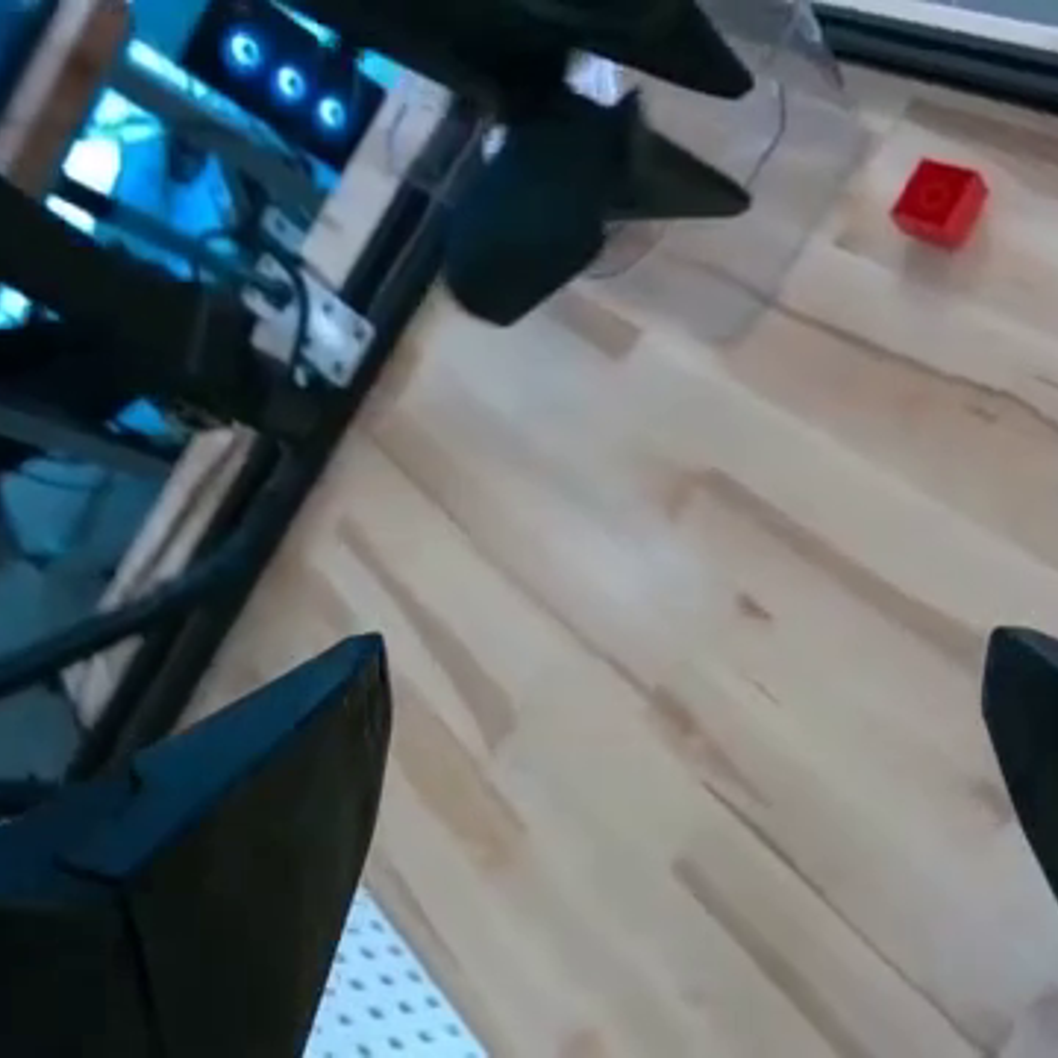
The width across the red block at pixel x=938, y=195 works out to 1.5 in.
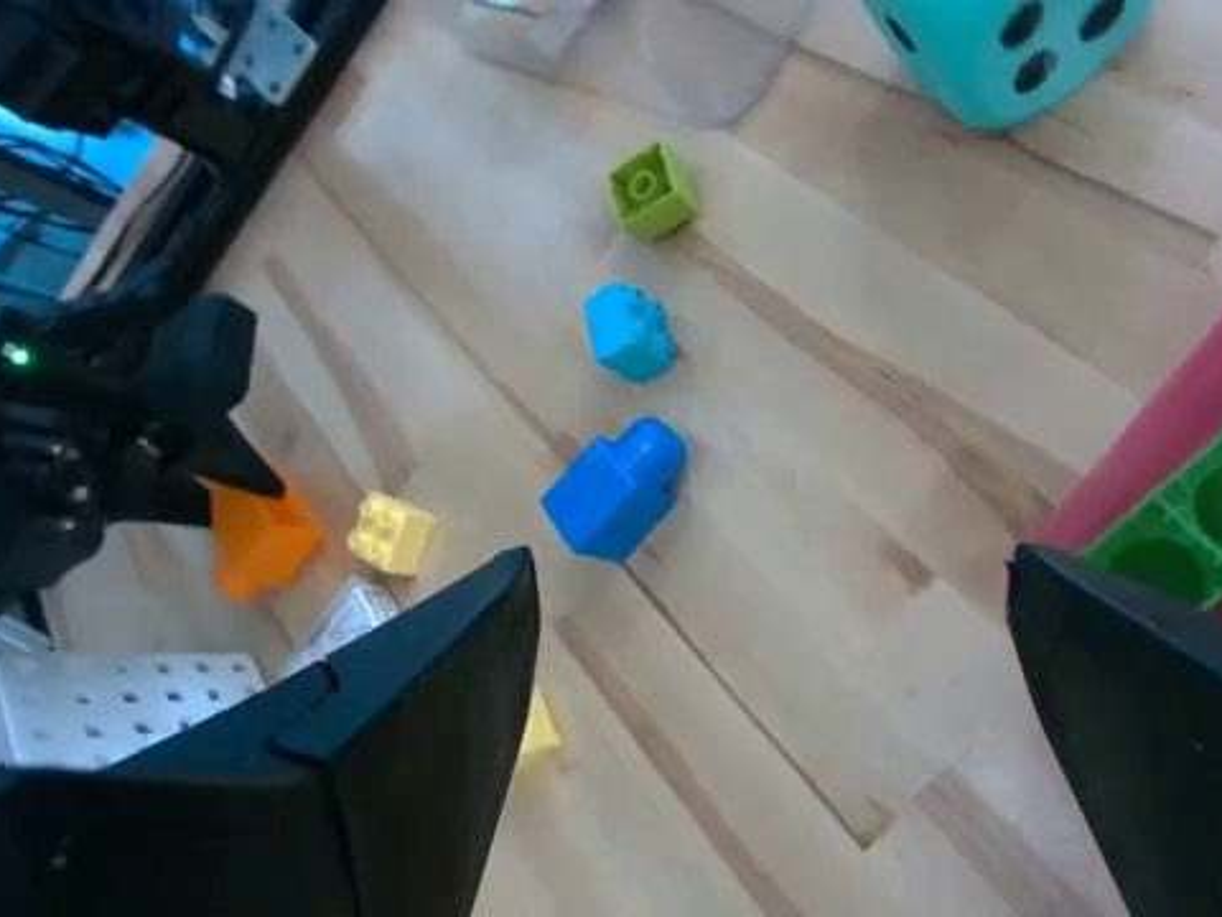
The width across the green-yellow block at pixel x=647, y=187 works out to 1.6 in.
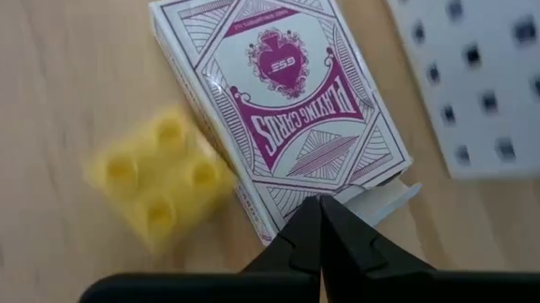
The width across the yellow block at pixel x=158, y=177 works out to 1.2 in.
